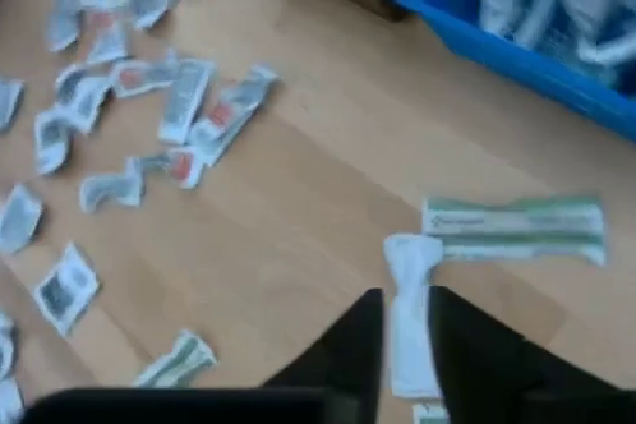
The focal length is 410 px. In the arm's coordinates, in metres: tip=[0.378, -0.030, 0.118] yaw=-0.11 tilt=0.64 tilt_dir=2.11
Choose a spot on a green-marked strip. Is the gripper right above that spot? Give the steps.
Green-marked strip: at (514, 229)
Going straight down, the gripper lands at: (476, 294)
Error right in the image ~ 0.019 m
Error up in the image ~ 0.033 m
Image right, in the arm's axes = (cos(yaw), sin(yaw)) = (cos(-0.11), sin(-0.11)) = (0.994, -0.110)
Image up, in the arm's axes = (-sin(yaw), cos(yaw)) = (0.110, 0.994)
Move = error right * image right + error up * image up = 0.019 * (0.994, -0.110) + 0.033 * (0.110, 0.994) = (0.023, 0.031) m
New position = tip + move = (0.378, -0.030) + (0.023, 0.031) = (0.401, 0.001) m
Length of the move = sqrt(0.023**2 + 0.031**2) = 0.039 m
Lined up (within 0.02 m)? 0.039 >= 0.02, so no
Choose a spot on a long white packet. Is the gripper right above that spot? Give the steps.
Long white packet: at (409, 313)
Going straight down, the gripper lands at: (476, 294)
Error right in the image ~ -0.036 m
Error up in the image ~ -0.010 m
Image right, in the arm's axes = (cos(yaw), sin(yaw)) = (cos(-0.11), sin(-0.11)) = (0.994, -0.110)
Image up, in the arm's axes = (-sin(yaw), cos(yaw)) = (0.110, 0.994)
Move = error right * image right + error up * image up = -0.036 * (0.994, -0.110) + (-0.010) * (0.110, 0.994) = (-0.037, -0.006) m
New position = tip + move = (0.378, -0.030) + (-0.037, -0.006) = (0.341, -0.036) m
Length of the move = sqrt((-0.037)**2 + (-0.006)**2) = 0.037 m
Lined up (within 0.02 m)? 0.037 >= 0.02, so no
